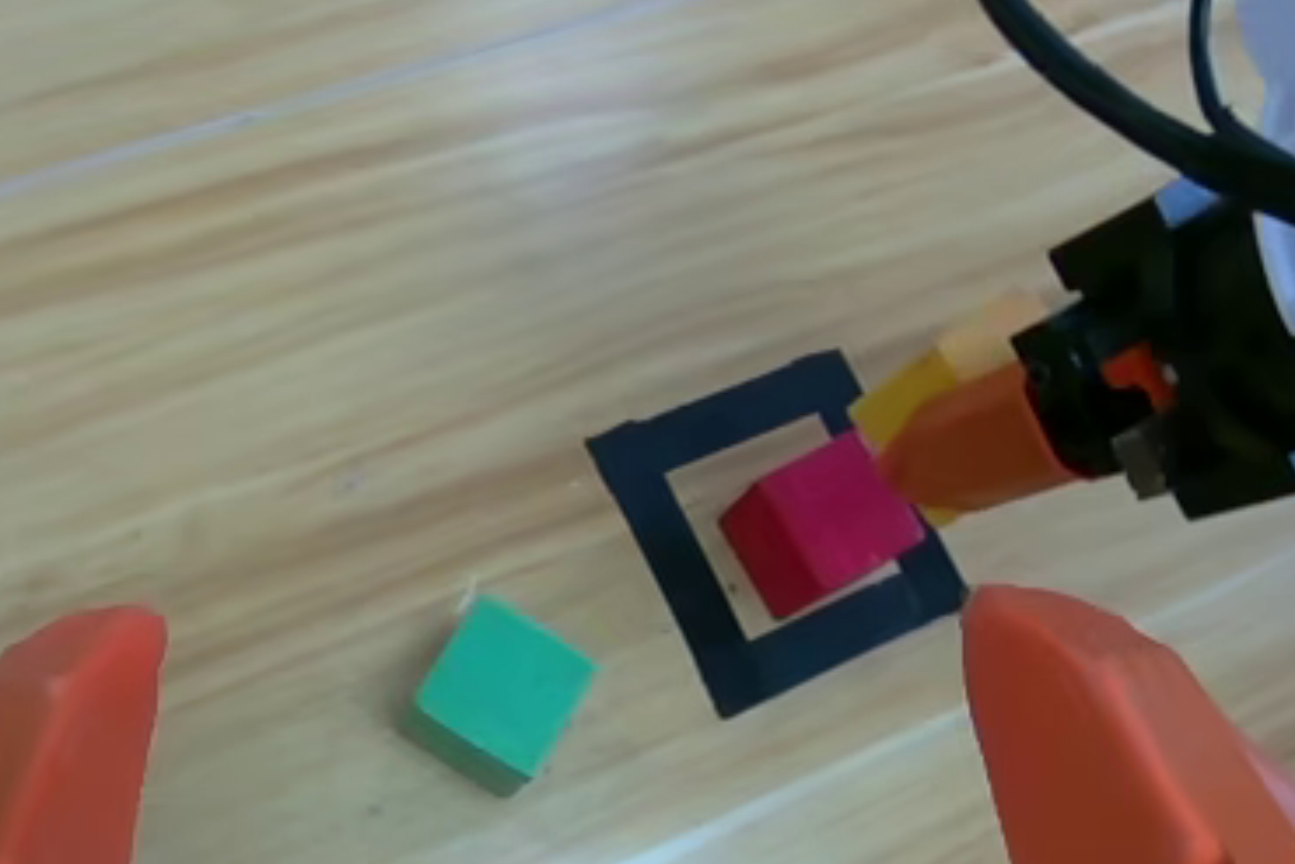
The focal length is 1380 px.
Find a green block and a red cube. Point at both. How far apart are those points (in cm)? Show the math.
Green block: pixel (505, 683), depth ≈ 39.1 cm
Red cube: pixel (817, 522), depth ≈ 41.7 cm
Difference in the image plane ≈ 10.6 cm
Depth difference = 41.7 − 39.1 = 2.6 cm
Total distance = √(difference in the image plane² + depth difference²) = √(10.6² + 2.6²) = 10.9 cm
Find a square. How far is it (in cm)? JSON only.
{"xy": [747, 666], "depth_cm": 44.7}
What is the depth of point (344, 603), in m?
0.43
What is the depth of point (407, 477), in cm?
44.9
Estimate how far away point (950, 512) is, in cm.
34.6
